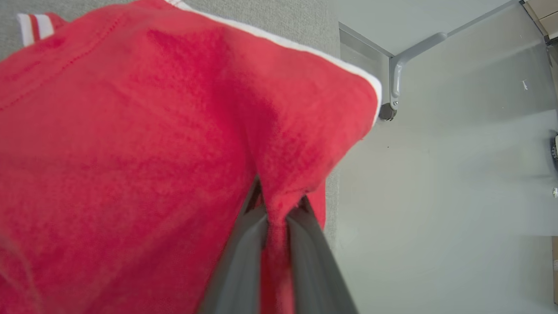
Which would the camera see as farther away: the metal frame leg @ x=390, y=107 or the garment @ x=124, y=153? The metal frame leg
